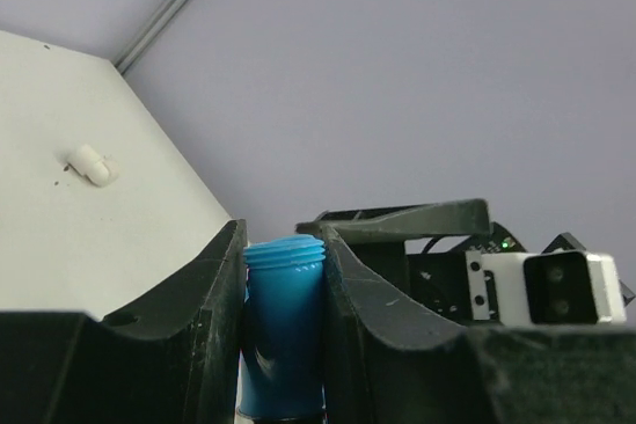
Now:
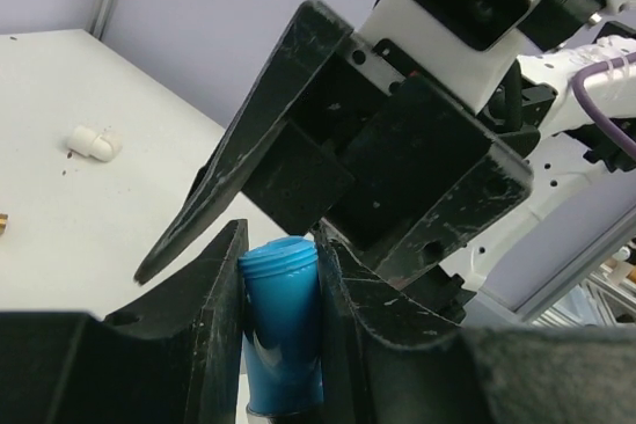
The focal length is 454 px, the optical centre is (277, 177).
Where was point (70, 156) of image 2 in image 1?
[66, 170]
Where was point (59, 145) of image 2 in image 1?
[59, 156]
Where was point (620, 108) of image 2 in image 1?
hidden
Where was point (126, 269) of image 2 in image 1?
[90, 295]
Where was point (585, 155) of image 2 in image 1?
hidden
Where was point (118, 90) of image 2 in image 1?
[126, 125]
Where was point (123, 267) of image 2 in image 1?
[88, 292]
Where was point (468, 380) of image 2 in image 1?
on the gripper
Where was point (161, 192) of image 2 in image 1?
[141, 232]
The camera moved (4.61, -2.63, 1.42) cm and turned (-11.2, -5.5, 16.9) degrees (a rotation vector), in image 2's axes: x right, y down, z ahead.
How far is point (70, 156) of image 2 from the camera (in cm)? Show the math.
Match in image 1: (66, 170)
Lens distortion: small
With the camera's turn undone = (66, 170) rotated by (11.2, 5.5, -16.9) degrees = (109, 137)
Parallax in x = 109 − 70 = 39 px
Pixels from centre = 109 − 277 = -168 px
Depth = (focal length × move right − pixels from centre × move ahead) ÷ parallax = (454 × 4.61 − (-168) × 1.42) ÷ 39 = (2092.94 − (-238.56)) ÷ 39 = 2331.5 ÷ 39 = 59.8 cm
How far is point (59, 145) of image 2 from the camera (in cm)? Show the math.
Match in image 1: (59, 156)
Lens distortion: small
With the camera's turn undone = (59, 156) rotated by (11.2, 5.5, -16.9) degrees = (98, 126)
Parallax in x = 98 − 59 = 39 px
Pixels from centre = 98 − 277 = -179 px
Depth = (focal length × move right − pixels from centre × move ahead) ÷ parallax = (454 × 4.61 − (-179) × 1.42) ÷ 39 = (2092.94 − (-254.18)) ÷ 39 = 2347.12 ÷ 39 = 60.2 cm
